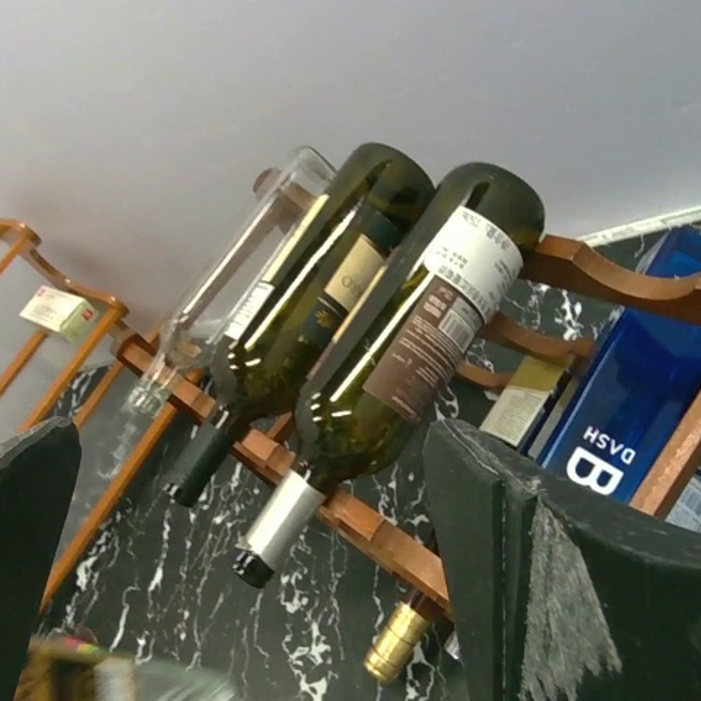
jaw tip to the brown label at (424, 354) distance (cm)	23.2
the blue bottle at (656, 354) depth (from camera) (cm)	39.2
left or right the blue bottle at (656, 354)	right
